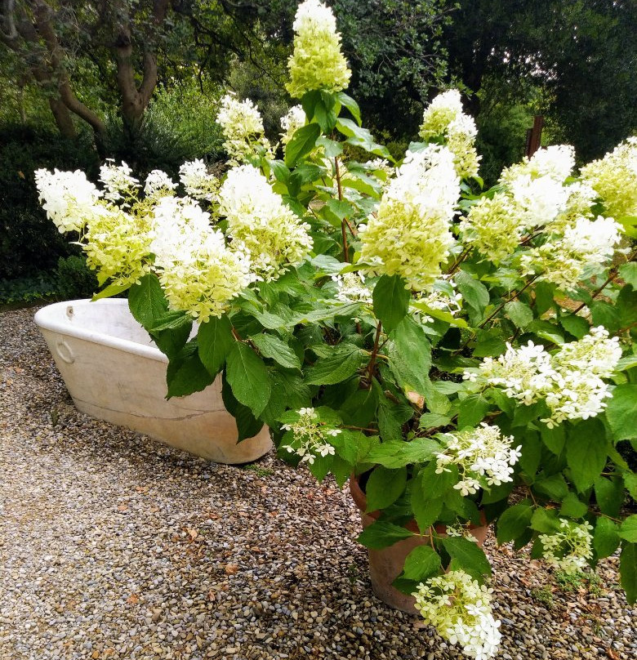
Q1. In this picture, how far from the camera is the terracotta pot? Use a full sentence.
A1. The distance from the camera to the terracotta pot comes out to 198 centimetres.

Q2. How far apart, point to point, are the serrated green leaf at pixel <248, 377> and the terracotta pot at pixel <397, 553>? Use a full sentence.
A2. The Euclidean distance from the serrated green leaf at pixel <248, 377> to the terracotta pot at pixel <397, 553> measures 92 centimetres.

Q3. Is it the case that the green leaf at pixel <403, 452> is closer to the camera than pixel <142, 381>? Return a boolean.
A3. true

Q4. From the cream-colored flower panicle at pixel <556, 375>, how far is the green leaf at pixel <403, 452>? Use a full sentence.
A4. Measured in 3D, the distance from the cream-colored flower panicle at pixel <556, 375> to the green leaf at pixel <403, 452> is 37 centimetres.

